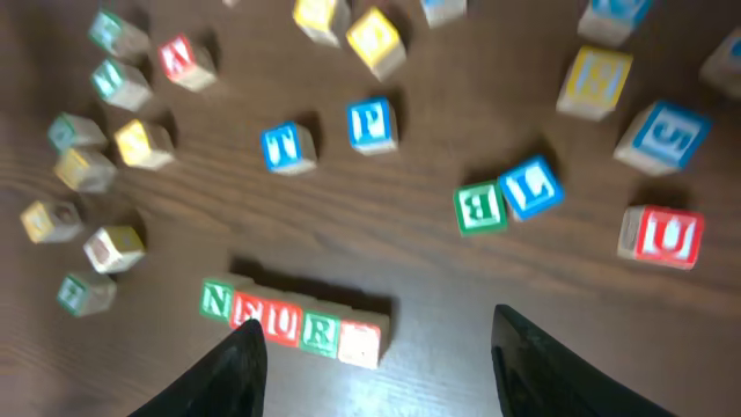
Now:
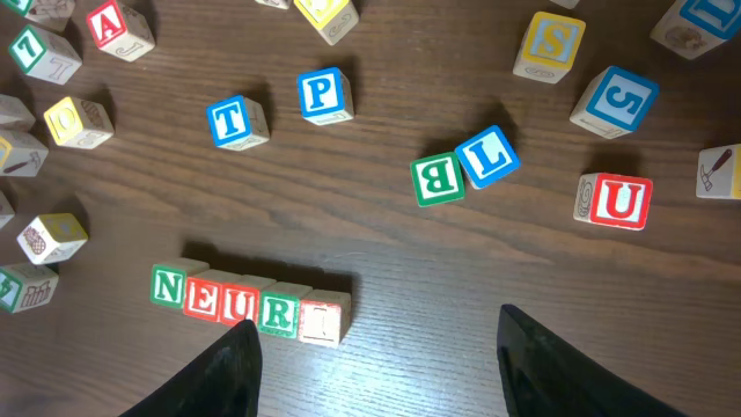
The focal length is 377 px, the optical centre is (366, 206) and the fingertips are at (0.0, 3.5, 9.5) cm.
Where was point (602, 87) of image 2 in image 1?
[649, 123]
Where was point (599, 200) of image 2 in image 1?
[645, 234]
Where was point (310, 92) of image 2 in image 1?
[359, 122]
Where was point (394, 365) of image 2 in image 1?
[429, 390]
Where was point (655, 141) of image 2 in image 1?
[706, 177]
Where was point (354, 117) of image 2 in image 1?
[399, 146]
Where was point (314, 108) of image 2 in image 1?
[362, 137]
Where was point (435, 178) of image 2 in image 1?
[478, 207]
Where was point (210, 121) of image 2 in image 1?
[263, 146]
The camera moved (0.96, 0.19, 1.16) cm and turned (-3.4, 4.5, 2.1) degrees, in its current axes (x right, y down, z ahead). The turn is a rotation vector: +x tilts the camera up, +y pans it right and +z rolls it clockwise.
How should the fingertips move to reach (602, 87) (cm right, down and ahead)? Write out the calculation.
Match in image 1: (649, 123)
Lens distortion: small
Without the rotation = (649, 123) rotated by (3.4, -4.5, -2.1) degrees = (606, 95)
Parallax in y = 95 - 87 = 8 px, too small to triangulate
Depth ≈ 21.7 cm
Right of the camera = (x - centre x) * depth / focal length = (602 - 366) * 21.7 / 377 = 13.6 cm
Down from the camera = (y - centre y) * depth / focal length = (87 - 206) * 21.7 / 377 = -6.8 cm
From the fingertips = (right, down, depth) - fingertips = (13.6, -6.8, 21.7) - (0.0, 3.5, 9.5) = (13.6, -10.3, 12.2) cm
Is that point where the fingertips would close? no
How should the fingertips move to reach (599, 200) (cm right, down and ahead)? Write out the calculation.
Match in image 1: (645, 234)
Lens distortion: small
Without the rotation = (645, 234) rotated by (3.4, -4.5, -2.1) degrees = (602, 202)
Parallax in x = 602 - 599 = 3 px, too small to triangulate
Depth ≈ 22.0 cm
Right of the camera = (x - centre x) * depth / focal length = (599 - 366) * 22.0 / 377 = 13.6 cm
Down from the camera = (y - centre y) * depth / focal length = (200 - 206) * 22.0 / 377 = -0.4 cm
From the fingertips = (right, down, depth) - fingertips = (13.6, -0.4, 22.0) - (0.0, 3.5, 9.5) = (13.6, -3.9, 12.5) cm
Is that point where the fingertips would close? no
